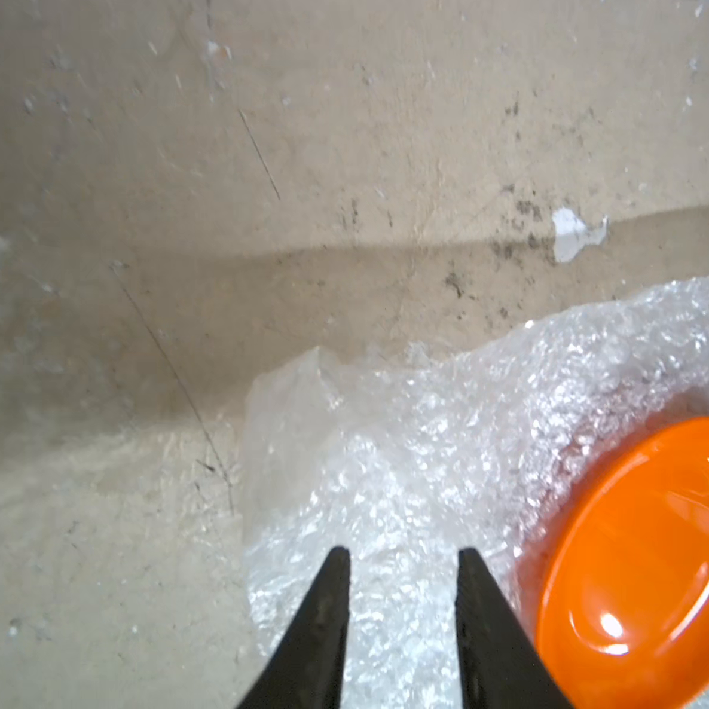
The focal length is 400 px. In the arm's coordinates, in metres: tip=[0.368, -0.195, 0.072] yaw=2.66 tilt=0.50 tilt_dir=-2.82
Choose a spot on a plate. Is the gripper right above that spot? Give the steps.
Plate: pixel (657, 570)
Going straight down, the gripper lands at: (346, 471)
Gap right in the image ≈ 0.166 m
Gap up in the image ≈ -0.076 m
Image right, in the arm's axes = (cos(yaw), sin(yaw)) = (cos(2.66), sin(2.66)) = (-0.886, 0.463)
Image up, in the arm's axes = (-sin(yaw), cos(yaw)) = (-0.463, -0.886)
Move = gap right · image right + gap up · image up = 0.166 · (-0.886, 0.463) + (-0.076) · (-0.463, -0.886) = (-0.112, 0.144) m
Goal = tip + move = (0.368, -0.195) + (-0.112, 0.144) = (0.256, -0.051) m
Length of the move = √((-0.112)² + 0.144²) = 0.182 m
Lined up (within 0.02 m)? 0.182 ≥ 0.02, so no
